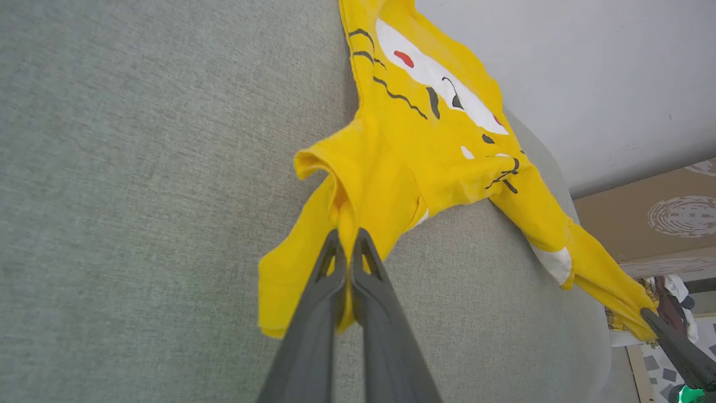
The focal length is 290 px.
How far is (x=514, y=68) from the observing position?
0.64m

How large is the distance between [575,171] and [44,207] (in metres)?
1.23

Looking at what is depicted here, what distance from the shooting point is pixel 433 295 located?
0.737 ft

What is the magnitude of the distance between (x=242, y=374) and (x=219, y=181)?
94 mm

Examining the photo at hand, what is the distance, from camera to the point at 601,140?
83.6 centimetres

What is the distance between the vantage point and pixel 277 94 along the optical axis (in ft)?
0.59

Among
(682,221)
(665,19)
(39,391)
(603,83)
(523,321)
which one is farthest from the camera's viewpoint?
(682,221)

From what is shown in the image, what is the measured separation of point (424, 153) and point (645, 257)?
1013 mm

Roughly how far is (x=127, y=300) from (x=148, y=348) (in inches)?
0.86

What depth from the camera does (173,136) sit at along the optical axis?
0.457 feet

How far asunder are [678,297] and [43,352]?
5.625 ft

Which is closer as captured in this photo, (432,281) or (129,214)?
(129,214)

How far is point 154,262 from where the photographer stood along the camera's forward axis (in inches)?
4.98

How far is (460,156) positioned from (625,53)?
25.16 inches

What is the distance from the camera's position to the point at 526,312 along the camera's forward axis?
0.31 m

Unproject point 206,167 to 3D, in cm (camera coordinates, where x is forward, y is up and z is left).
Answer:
(14.5, 1.7, 7.5)

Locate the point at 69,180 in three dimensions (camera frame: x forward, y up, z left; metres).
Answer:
(0.115, 0.008, 0.115)

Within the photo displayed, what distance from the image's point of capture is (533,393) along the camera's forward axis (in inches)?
11.72

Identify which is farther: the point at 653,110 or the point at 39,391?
the point at 653,110

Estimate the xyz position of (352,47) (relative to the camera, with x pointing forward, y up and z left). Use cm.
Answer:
(22.3, 11.8, 0.5)

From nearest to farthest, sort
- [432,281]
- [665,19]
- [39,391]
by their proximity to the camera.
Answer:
[39,391], [432,281], [665,19]

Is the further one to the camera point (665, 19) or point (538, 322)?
point (665, 19)

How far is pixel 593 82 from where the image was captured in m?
0.66
